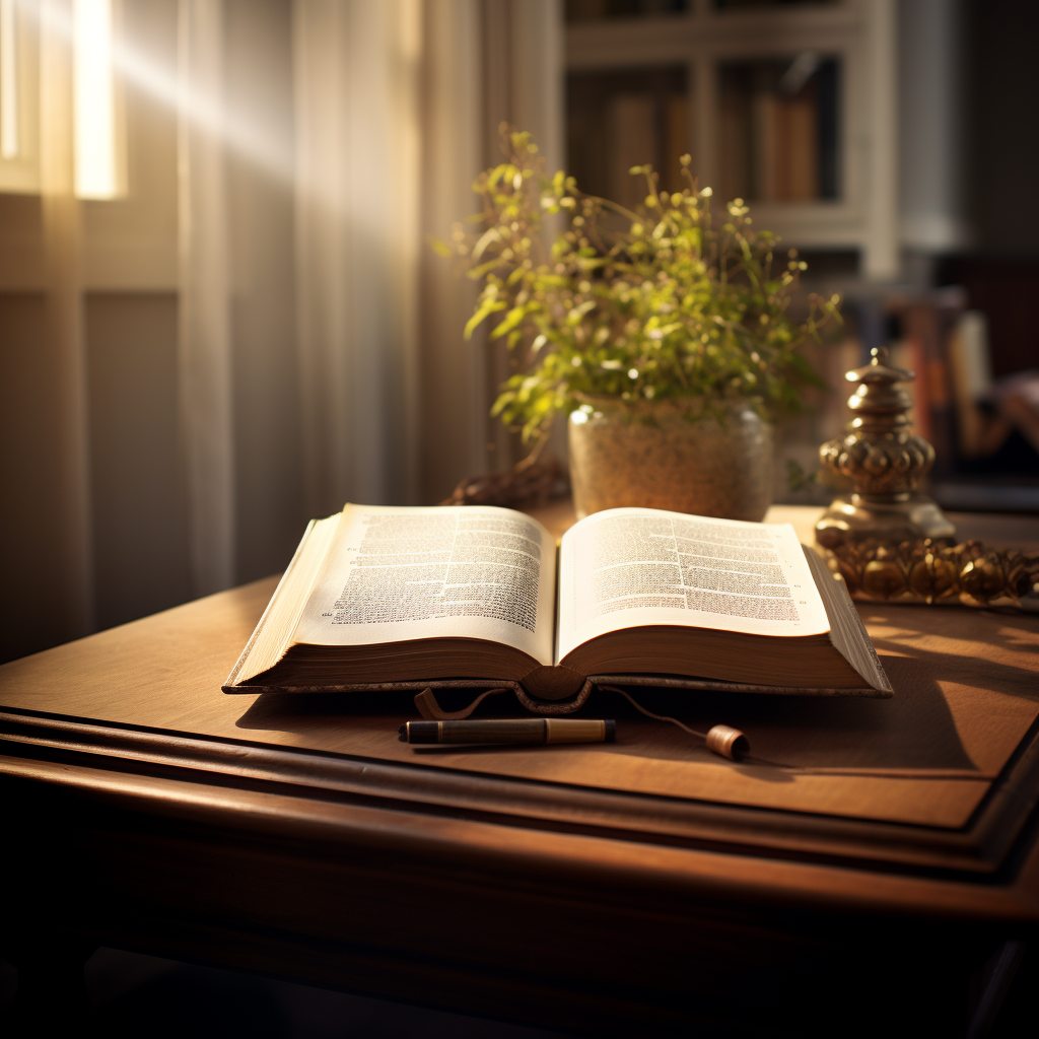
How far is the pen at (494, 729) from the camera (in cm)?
60.5
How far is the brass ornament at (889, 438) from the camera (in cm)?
99.3
